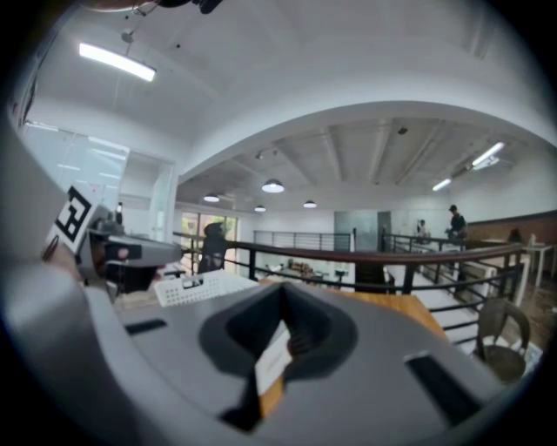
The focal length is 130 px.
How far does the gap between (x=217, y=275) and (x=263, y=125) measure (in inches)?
55.86

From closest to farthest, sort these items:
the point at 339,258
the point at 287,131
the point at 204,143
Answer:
the point at 339,258
the point at 287,131
the point at 204,143

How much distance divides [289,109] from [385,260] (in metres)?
1.523

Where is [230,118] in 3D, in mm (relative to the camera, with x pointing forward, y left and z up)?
(1627, 760, 1541)

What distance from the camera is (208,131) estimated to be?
1969 mm

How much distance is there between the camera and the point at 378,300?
54.5 cm

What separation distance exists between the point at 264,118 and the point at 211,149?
0.996 m

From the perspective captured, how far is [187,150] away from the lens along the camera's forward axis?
231.6cm

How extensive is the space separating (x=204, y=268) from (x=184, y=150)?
261.0 cm

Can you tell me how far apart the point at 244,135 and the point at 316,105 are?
0.841 meters

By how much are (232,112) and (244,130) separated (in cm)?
72.5

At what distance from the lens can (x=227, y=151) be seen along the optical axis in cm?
153.6

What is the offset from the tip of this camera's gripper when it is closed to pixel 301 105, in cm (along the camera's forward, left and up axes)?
(89.5, -21.0, 113.9)

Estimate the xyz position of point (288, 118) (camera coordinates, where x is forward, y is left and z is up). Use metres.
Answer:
(1.047, -0.078, 0.961)

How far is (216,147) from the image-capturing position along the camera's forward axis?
162.5cm

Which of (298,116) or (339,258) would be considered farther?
(298,116)

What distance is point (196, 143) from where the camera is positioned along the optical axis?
2.175 metres

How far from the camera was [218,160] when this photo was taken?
1.757 meters

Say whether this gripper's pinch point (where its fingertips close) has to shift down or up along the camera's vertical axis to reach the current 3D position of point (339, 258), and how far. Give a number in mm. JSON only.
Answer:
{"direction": "down", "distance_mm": 207}

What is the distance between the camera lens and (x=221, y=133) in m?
1.647

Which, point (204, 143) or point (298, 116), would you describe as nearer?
point (298, 116)

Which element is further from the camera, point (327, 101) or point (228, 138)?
point (228, 138)

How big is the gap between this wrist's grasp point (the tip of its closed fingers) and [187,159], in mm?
3142

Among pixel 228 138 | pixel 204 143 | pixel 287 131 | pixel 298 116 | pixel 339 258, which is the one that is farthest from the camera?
pixel 204 143

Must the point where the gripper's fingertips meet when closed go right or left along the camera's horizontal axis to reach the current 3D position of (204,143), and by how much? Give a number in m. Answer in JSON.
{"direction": "left", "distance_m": 1.338}

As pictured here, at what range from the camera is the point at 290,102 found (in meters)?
1.082

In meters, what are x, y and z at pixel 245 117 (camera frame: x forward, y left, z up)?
(1.418, 0.447, 1.342)
